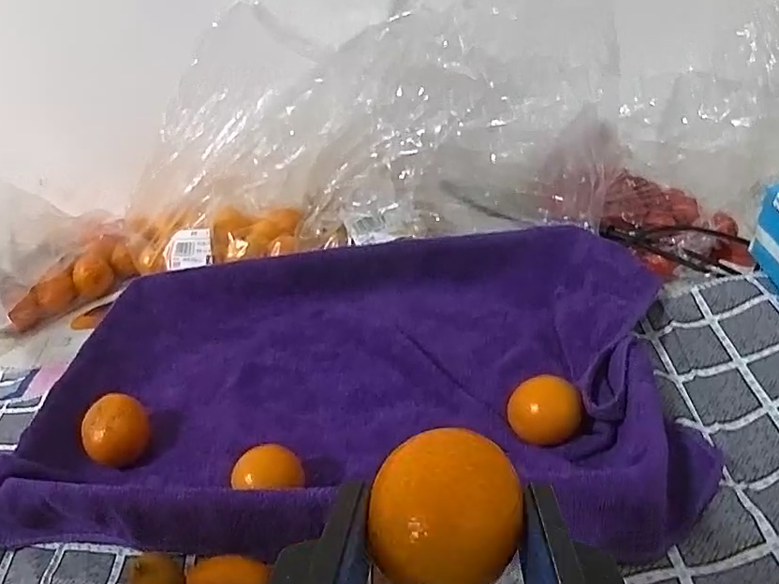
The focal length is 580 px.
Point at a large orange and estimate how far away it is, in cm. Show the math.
Location: (446, 515)
Opposite edges: (368, 517), (522, 517)
Span in the image = 522 − 368 = 154 px
True span ≈ 2.9 cm
Depth = focal length × true span ÷ span in the image = 580 × 2.9 ÷ 154 = 10.9 cm
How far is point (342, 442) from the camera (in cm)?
28.4
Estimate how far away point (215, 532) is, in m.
0.225
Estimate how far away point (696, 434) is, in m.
0.250
